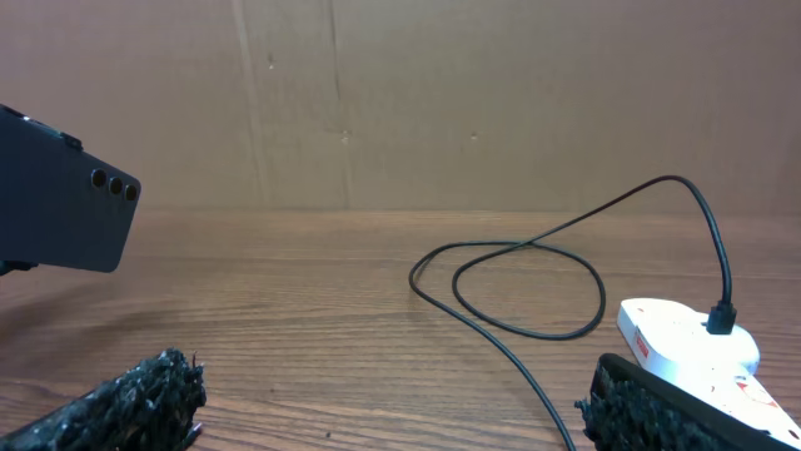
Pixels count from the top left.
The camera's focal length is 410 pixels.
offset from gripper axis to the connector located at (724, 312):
right 23.8 cm, down 11.0 cm
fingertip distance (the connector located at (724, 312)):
31.3 cm
